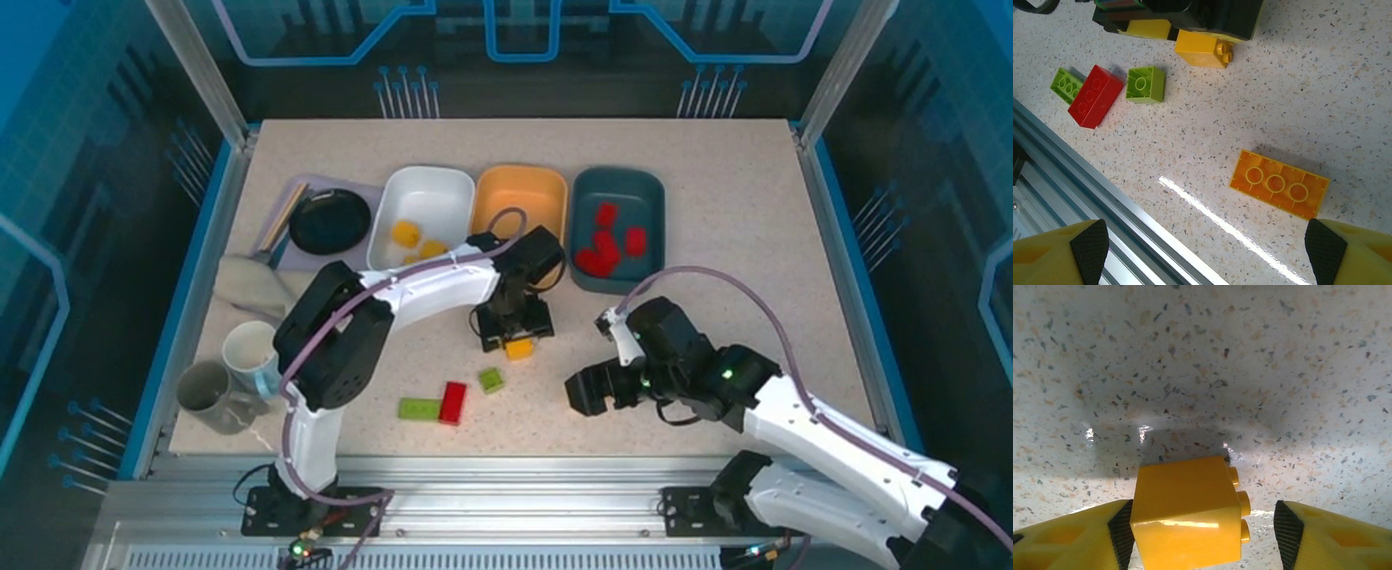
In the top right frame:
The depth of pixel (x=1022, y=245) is 6.9 cm.
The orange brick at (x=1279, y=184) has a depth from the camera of 16.5 cm.
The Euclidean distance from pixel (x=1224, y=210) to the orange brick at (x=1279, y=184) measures 5.8 cm.
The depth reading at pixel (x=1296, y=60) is 18.8 cm.
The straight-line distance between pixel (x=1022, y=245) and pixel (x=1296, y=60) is 20.2 cm.
